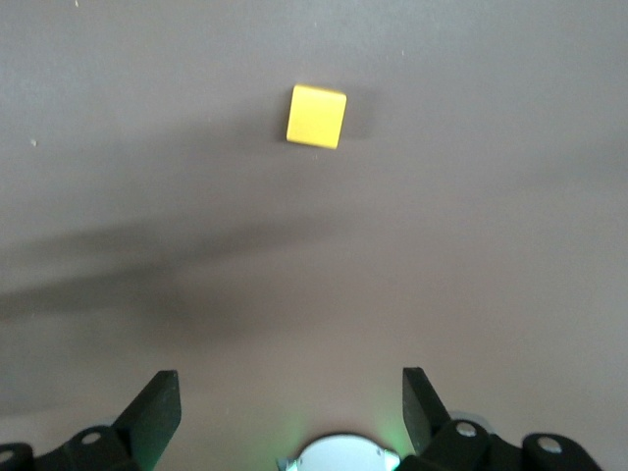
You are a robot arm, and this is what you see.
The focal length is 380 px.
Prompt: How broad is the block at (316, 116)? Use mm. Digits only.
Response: 53

